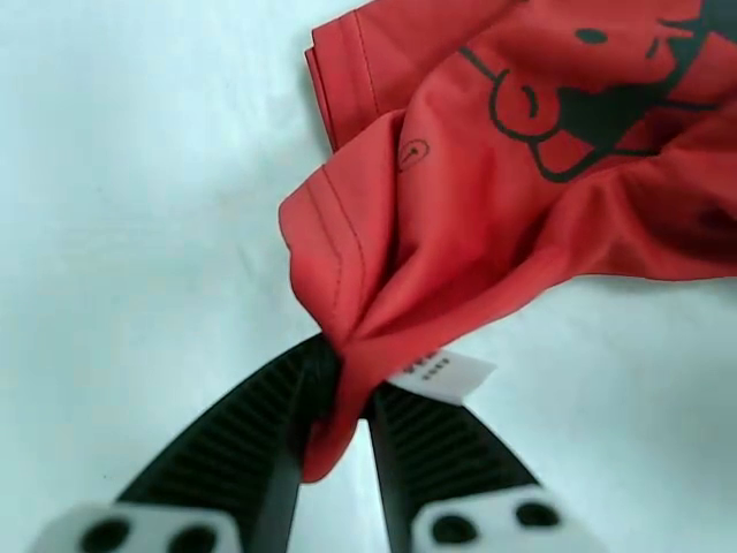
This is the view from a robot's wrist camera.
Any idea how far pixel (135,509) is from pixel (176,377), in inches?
About 6.7in, straight-line.
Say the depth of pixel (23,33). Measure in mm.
It's roughly 235mm from the lens.
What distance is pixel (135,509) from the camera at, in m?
Close to 0.074m.
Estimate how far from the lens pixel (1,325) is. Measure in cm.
Around 25.1cm.
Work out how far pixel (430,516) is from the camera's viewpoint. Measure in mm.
75mm.
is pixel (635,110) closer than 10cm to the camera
no
